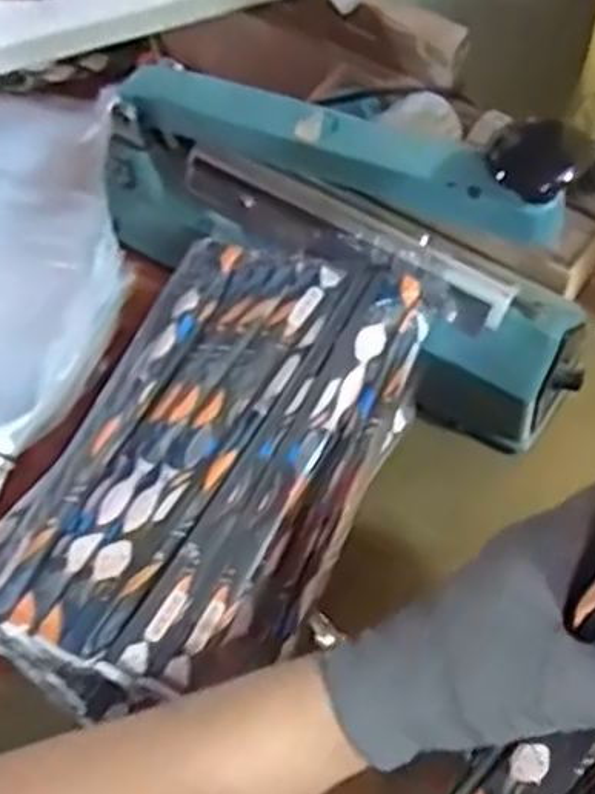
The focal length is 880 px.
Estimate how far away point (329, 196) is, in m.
0.438
